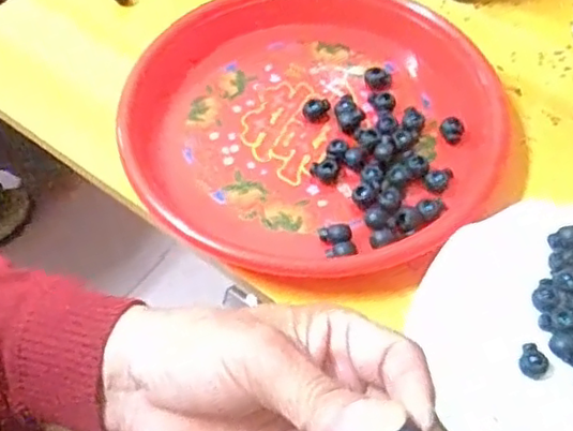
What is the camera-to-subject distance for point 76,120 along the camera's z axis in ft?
1.940

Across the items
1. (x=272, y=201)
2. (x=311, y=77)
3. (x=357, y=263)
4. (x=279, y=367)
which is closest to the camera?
(x=279, y=367)

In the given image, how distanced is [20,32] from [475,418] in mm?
460

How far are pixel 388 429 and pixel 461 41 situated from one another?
0.340m

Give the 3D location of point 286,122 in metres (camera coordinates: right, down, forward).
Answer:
(-0.001, -0.065, 0.484)

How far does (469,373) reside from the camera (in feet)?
1.220

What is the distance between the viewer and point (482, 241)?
0.413 meters

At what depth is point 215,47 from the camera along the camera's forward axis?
517 millimetres

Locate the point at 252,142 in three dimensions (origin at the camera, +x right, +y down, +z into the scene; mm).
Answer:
(-25, -51, 476)

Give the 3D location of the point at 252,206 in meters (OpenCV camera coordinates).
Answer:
(-0.023, -0.006, 0.443)

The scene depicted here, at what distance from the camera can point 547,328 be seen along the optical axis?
394 mm

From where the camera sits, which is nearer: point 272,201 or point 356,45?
point 272,201

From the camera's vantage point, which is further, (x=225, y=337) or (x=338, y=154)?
(x=338, y=154)

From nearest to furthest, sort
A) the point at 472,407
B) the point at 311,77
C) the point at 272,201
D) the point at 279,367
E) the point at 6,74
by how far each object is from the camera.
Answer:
1. the point at 279,367
2. the point at 472,407
3. the point at 272,201
4. the point at 311,77
5. the point at 6,74

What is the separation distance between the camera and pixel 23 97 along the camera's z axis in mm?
573

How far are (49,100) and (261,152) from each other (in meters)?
0.225

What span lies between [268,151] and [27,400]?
24.1 cm

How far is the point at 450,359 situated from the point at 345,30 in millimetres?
266

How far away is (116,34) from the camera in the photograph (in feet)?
1.931

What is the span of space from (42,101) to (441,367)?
1.328 ft

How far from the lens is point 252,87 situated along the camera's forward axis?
1.645 feet

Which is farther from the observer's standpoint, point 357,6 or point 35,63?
point 35,63

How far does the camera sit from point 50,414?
0.299 metres
